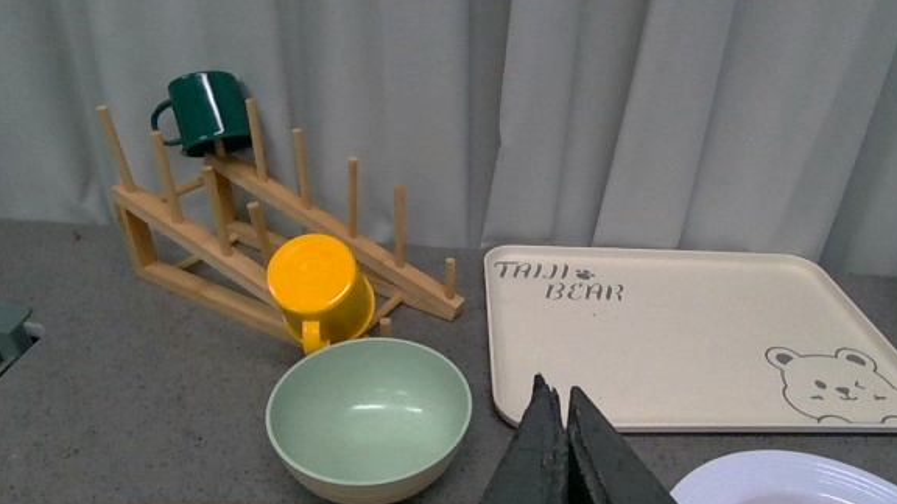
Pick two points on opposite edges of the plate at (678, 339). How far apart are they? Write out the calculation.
Actual span ≈ 39.7 cm
Opposite edges: (489, 336), (892, 347)
Span in the image = sqrt((892 - 489)^2 + (347 - 336)^2) = 403 px
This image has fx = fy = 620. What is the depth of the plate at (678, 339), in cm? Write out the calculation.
Distance from the camera = focal length * actual span / span in the image = 620 * 39.7 / 403 = 61.1 cm
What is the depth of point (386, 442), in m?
0.457
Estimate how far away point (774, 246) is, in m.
0.730
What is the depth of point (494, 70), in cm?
62.3
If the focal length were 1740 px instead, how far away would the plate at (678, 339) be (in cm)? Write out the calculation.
Distance from the camera = focal length * actual span / span in the image = 1740 * 39.7 / 403 = 171.4 cm
